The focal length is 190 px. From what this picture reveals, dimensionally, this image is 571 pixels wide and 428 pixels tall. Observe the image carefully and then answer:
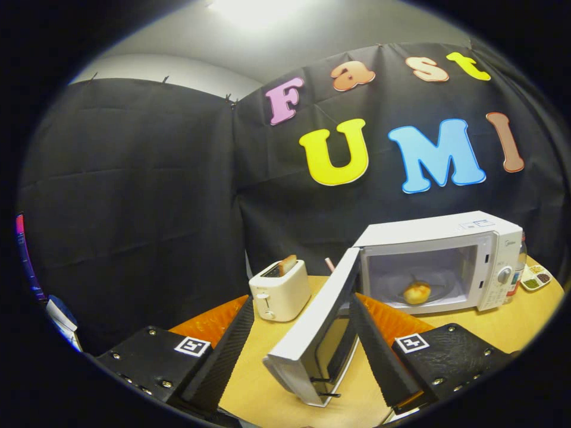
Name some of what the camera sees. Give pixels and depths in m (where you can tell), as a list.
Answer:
- white toaster [280,289]: 0.463 m
- small tray [536,277]
- food [417,292]: 0.339 m
- microwave [451,261]

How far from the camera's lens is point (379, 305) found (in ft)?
0.359

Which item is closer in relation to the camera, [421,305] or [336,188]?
[421,305]

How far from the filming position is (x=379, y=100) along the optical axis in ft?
2.054

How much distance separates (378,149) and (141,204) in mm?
995

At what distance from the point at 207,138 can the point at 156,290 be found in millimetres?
896

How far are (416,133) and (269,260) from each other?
98.6 centimetres

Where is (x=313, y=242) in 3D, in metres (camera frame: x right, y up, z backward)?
(0.128, -0.147, -0.871)

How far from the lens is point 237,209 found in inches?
41.45

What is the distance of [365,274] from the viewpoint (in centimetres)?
36.5

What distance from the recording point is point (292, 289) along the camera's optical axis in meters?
0.495

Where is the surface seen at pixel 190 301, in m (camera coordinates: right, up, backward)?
(-0.449, -0.454, -0.737)

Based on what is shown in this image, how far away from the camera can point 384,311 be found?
0.329ft

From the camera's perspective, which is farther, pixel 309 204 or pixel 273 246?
pixel 273 246

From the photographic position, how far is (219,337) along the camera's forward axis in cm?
8.0

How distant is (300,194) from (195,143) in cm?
62.7

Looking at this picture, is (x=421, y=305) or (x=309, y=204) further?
(x=309, y=204)

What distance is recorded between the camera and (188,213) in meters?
0.825
